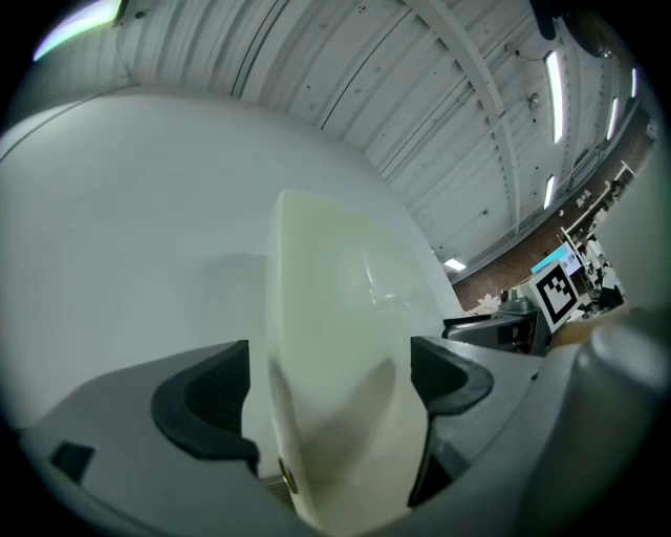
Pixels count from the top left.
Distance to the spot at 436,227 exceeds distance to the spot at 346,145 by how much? Roughly 140 cm.
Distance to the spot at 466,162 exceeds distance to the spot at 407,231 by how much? Roughly 76 cm.
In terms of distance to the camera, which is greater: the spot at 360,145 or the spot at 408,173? The spot at 408,173.
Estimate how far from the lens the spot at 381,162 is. Roughly 143 cm.
